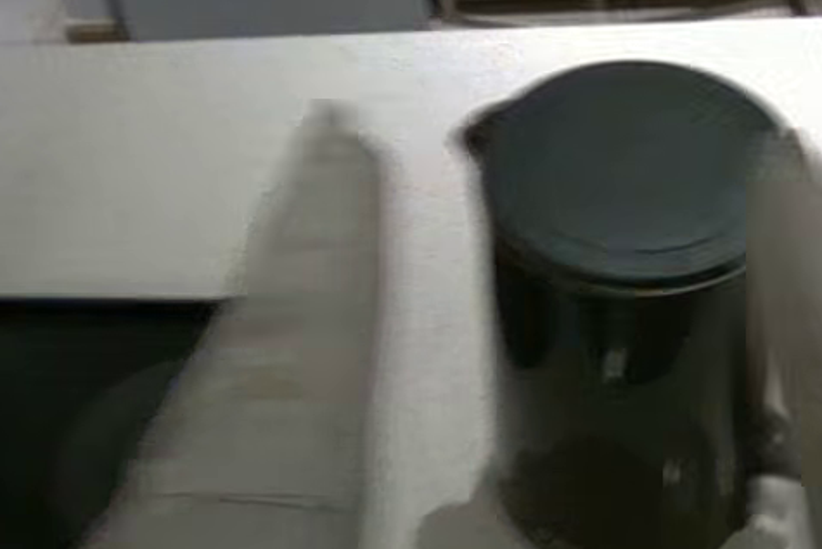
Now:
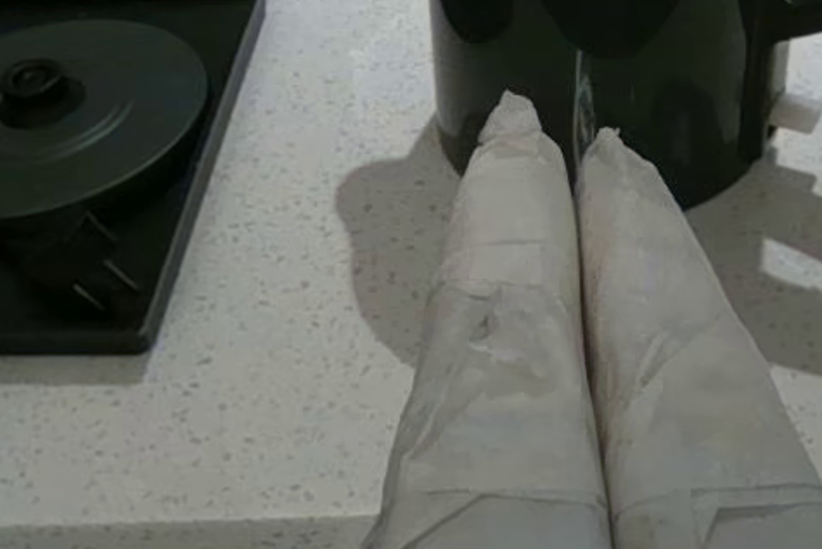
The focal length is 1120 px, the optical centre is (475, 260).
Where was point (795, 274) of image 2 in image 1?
out of view
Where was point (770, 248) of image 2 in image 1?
out of view
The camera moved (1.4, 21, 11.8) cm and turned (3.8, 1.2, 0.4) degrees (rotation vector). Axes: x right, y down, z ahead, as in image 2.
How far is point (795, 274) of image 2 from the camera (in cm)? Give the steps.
Same point in image 1: out of view, so can't triangulate
Depth ≈ 39.9 cm
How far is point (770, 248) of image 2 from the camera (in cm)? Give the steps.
Same point in image 1: out of view, so can't triangulate
Depth ≈ 41.0 cm
